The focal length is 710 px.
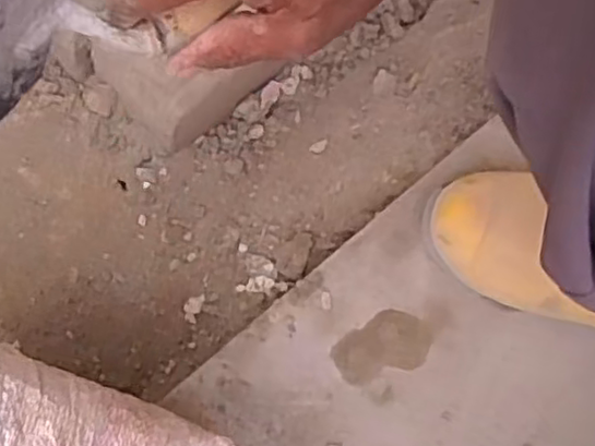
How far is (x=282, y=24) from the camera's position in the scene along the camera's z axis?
326 mm

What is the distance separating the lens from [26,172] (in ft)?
1.88

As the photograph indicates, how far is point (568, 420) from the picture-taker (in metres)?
0.54

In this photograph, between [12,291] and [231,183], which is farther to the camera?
[231,183]

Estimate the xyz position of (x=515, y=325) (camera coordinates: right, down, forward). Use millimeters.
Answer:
(163, 77, 549)

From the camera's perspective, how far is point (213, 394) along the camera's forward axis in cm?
51.2

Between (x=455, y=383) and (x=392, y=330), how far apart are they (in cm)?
5.9

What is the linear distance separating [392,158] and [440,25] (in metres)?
0.15

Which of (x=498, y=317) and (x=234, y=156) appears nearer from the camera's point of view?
(x=498, y=317)

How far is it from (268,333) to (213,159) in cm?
17.5

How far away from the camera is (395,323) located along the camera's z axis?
0.54 metres

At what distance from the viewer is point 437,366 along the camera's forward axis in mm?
537

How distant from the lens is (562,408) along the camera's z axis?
0.54m

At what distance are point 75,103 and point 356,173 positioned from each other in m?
0.25

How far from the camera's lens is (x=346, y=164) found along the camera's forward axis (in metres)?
0.61

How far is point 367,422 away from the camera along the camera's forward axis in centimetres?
52.1

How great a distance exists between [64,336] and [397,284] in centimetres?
26.7

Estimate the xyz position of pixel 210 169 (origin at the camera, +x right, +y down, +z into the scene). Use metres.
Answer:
(-0.076, -0.046, 0.616)

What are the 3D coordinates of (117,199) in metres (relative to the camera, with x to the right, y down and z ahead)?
(-0.151, -0.020, 0.586)

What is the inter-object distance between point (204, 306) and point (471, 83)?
0.979 ft

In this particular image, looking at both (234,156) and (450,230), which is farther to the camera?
(234,156)
